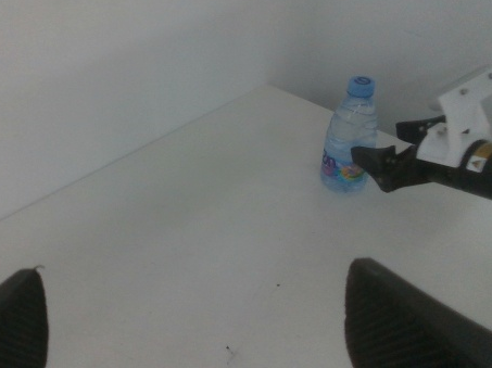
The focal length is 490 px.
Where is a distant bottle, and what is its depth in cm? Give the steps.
Location: (350, 140)
Endpoints: (327, 129), (376, 139)
Span in pixels = √((376 - 327)² + (139 - 129)²) = 50 px
True span ≈ 6.4 cm
Depth = focal length · true span / span in pixels = 490 · 6.4 / 50 = 62.7 cm
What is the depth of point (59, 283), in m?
0.615
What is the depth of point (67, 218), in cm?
71.3
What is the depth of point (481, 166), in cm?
47.6
